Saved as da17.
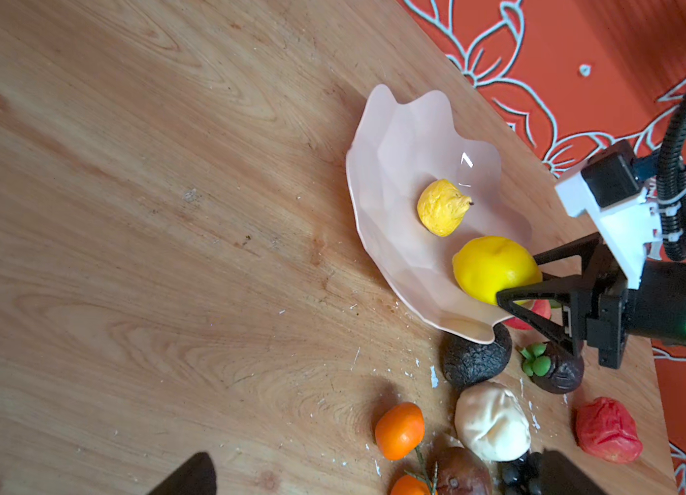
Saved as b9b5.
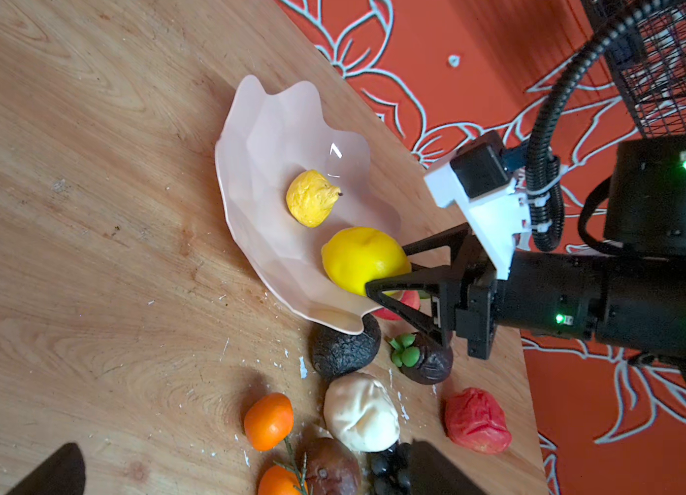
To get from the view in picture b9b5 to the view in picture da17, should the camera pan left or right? Left
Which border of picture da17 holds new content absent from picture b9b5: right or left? Left
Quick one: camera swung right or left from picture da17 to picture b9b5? Right
